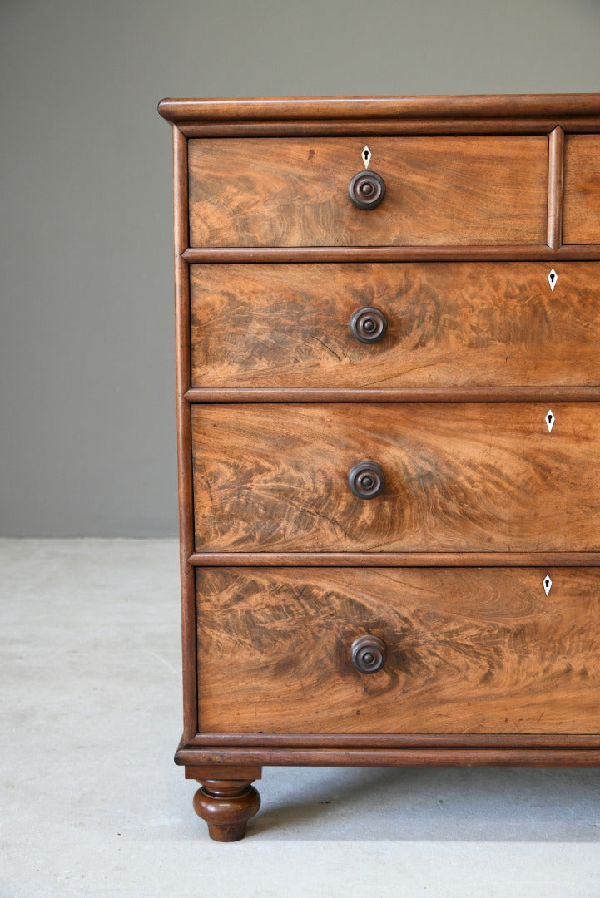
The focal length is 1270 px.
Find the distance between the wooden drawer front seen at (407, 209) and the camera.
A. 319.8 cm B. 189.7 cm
B

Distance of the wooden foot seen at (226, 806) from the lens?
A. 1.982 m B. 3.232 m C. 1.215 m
A

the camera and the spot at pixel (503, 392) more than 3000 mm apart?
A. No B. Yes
A

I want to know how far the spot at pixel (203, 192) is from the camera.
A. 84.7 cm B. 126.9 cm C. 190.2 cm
C

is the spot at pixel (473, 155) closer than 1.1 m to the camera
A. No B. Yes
A

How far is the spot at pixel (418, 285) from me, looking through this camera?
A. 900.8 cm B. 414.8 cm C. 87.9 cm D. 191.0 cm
D

